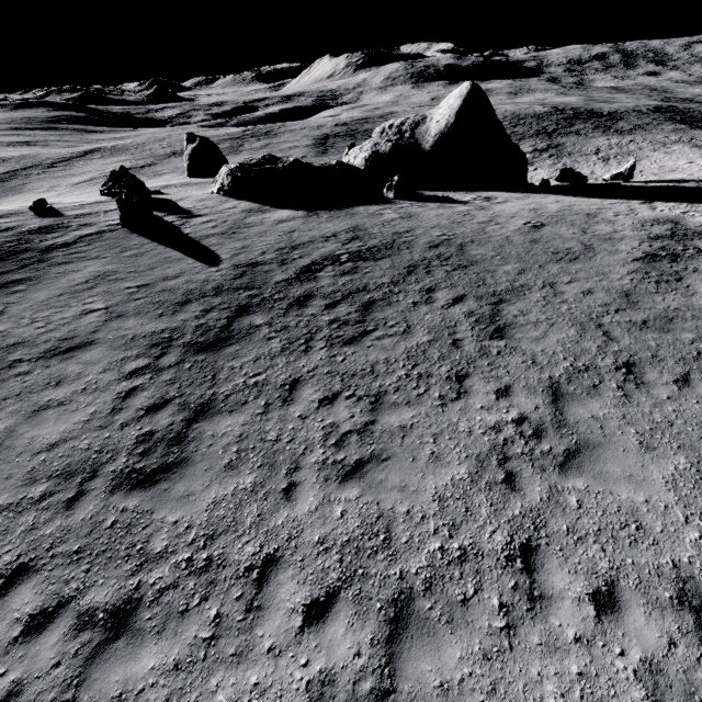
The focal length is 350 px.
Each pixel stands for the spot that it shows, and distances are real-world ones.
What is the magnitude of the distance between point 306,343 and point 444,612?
686 cm

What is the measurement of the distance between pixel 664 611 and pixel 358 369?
670 centimetres

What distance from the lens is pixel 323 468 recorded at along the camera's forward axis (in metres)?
6.93

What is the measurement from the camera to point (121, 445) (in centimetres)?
761

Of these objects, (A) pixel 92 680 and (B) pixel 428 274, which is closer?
(A) pixel 92 680

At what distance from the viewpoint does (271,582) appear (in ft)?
17.8

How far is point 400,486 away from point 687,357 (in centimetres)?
815

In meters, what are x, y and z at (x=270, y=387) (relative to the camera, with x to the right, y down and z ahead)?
(-2.00, 0.91, 8.73)

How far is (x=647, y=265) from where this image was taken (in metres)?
12.5

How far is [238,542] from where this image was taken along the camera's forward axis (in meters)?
5.93

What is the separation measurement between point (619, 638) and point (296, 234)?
15953mm

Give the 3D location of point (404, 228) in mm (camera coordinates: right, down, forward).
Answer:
(2465, -5668, 16266)

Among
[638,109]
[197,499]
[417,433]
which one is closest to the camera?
[197,499]

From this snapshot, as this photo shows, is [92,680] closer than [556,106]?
Yes

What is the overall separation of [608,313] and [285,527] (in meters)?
10.6

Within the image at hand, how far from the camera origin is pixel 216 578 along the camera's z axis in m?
5.52

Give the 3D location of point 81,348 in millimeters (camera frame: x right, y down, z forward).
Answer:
(-7864, -80, 10250)

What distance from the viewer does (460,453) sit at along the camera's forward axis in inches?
277

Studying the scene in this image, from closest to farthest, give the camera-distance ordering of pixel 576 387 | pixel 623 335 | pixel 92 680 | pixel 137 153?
pixel 92 680 → pixel 576 387 → pixel 623 335 → pixel 137 153

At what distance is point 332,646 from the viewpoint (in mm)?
4777

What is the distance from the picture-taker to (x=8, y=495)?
6832mm

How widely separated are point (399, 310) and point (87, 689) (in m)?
9.93

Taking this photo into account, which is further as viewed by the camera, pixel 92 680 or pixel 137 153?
pixel 137 153
